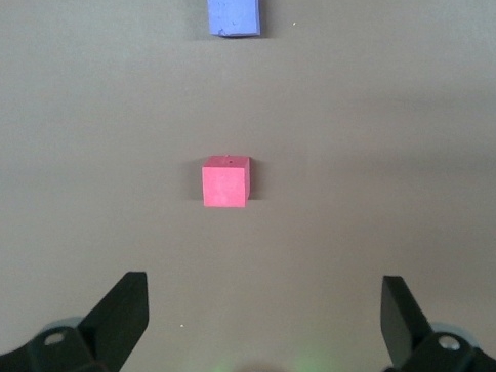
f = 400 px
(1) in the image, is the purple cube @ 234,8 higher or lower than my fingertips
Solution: higher
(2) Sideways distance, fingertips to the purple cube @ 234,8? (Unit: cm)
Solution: 6.1cm left
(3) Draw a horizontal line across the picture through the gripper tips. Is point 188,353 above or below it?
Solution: below
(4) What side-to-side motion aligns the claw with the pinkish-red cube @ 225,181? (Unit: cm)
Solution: 8.0cm left
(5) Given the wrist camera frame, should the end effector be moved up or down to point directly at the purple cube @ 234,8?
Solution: up
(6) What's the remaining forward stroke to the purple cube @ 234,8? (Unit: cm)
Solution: 35.6cm
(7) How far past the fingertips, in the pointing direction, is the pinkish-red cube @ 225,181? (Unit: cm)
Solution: 39.2cm
